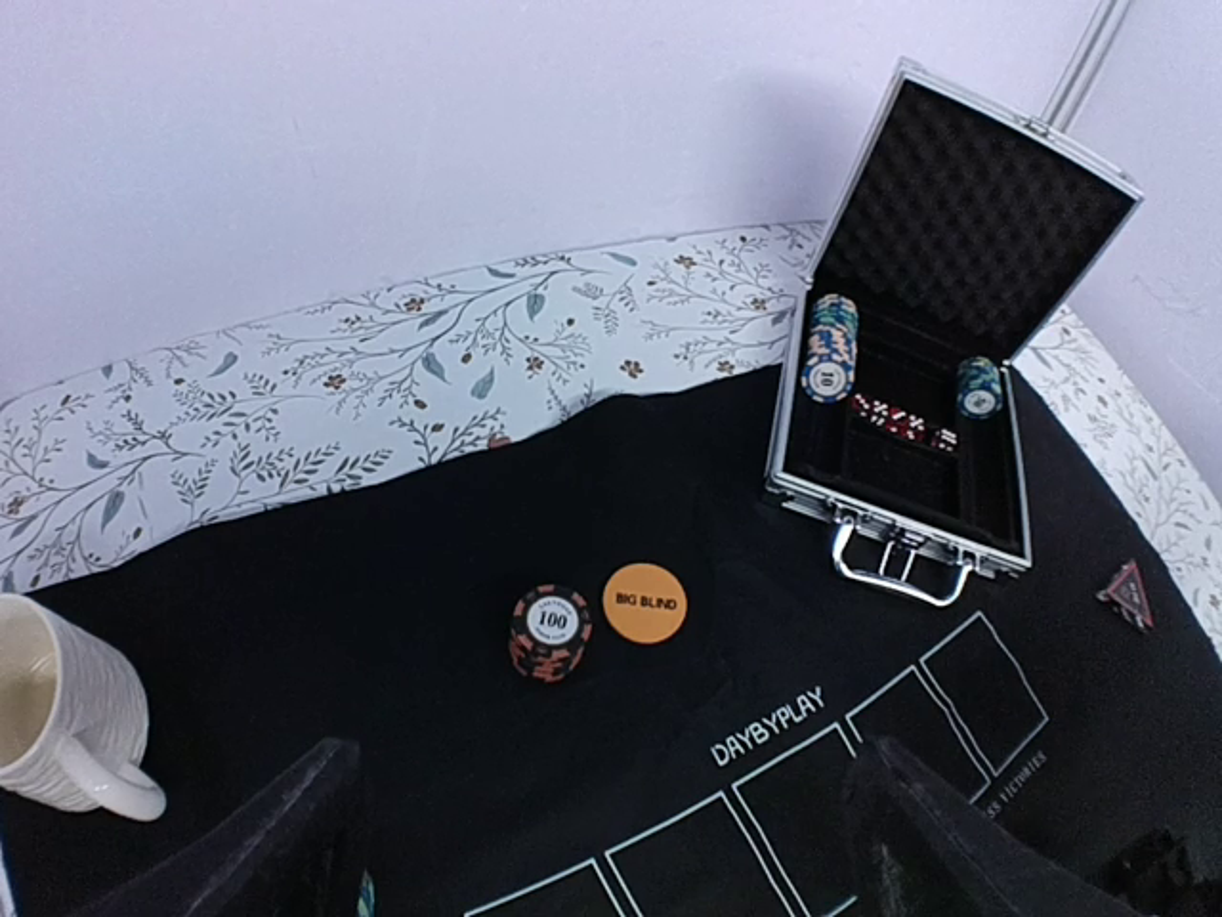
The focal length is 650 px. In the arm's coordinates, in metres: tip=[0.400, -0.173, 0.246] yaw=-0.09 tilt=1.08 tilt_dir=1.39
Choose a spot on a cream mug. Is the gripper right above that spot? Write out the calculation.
Cream mug: at (73, 705)
Spot straight below the gripper: (530, 835)
Gap right in the image ≈ -0.216 m
Gap up in the image ≈ 0.019 m
Image right, in the arm's axes = (cos(yaw), sin(yaw)) = (cos(-0.09), sin(-0.09)) = (0.996, -0.090)
Image up, in the arm's axes = (-sin(yaw), cos(yaw)) = (0.090, 0.996)
Move = gap right · image right + gap up · image up = -0.216 · (0.996, -0.090) + 0.019 · (0.090, 0.996) = (-0.213, 0.038) m
Goal = tip + move = (0.400, -0.173) + (-0.213, 0.038) = (0.187, -0.135) m
Distance to move = √((-0.213)² + 0.038²) = 0.216 m
Lined up (within 0.02 m)? 0.216 ≥ 0.02, so no
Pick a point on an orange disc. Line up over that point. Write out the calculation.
Orange disc: at (642, 597)
Spot straight below the gripper: (530, 835)
Gap right in the image ≈ 0.059 m
Gap up in the image ≈ 0.136 m
Image right, in the arm's axes = (cos(yaw), sin(yaw)) = (cos(-0.09), sin(-0.09)) = (0.996, -0.090)
Image up, in the arm's axes = (-sin(yaw), cos(yaw)) = (0.090, 0.996)
Move = gap right · image right + gap up · image up = 0.059 · (0.996, -0.090) + 0.136 · (0.090, 0.996) = (0.071, 0.130) m
Goal = tip + move = (0.400, -0.173) + (0.071, 0.130) = (0.471, -0.043) m
Distance to move = √(0.071² + 0.130²) = 0.148 m
Lined up before the move (within 0.02 m)? 0.148 ≥ 0.02, so no
